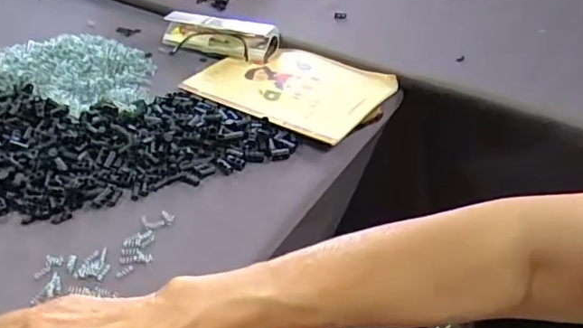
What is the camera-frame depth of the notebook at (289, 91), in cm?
60.8
